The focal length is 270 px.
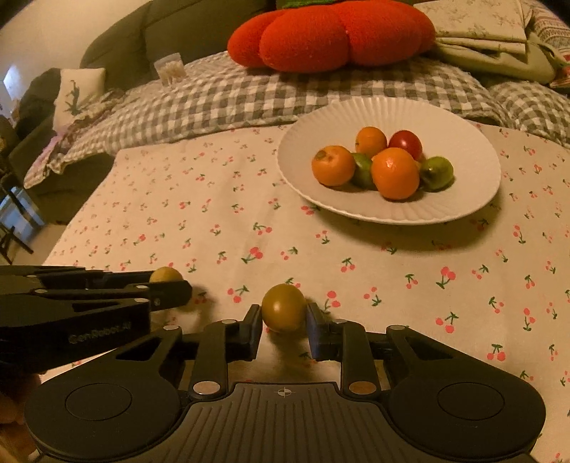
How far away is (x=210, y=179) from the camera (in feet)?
0.995

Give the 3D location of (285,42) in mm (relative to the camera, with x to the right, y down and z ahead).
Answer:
(-1, -270, 276)

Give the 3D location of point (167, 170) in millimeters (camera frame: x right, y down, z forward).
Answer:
(-176, -114, 358)

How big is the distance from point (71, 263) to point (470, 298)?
452 mm

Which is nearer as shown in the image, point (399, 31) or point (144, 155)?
point (399, 31)

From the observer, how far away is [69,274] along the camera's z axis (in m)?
0.133

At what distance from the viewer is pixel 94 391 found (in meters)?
0.045

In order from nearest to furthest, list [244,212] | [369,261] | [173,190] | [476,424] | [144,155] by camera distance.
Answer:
[476,424] → [369,261] → [244,212] → [173,190] → [144,155]

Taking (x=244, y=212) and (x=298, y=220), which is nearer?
(x=298, y=220)

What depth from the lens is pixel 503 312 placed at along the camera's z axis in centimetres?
13.5

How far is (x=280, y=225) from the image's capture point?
234 millimetres

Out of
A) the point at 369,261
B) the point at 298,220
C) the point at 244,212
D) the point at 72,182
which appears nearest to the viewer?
the point at 369,261

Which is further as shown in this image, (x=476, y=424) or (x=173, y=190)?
(x=173, y=190)

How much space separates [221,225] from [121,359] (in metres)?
0.190

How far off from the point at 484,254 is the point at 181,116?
464 millimetres

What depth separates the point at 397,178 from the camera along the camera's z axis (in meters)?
0.182

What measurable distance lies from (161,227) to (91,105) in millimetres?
1096

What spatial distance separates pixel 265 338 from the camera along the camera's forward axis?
0.173 meters

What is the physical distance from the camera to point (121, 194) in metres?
0.357

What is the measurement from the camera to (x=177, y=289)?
6.40 inches

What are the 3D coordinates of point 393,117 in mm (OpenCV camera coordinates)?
(125, -150, 266)

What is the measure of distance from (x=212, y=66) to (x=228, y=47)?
25.3 centimetres

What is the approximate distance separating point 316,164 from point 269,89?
0.731ft
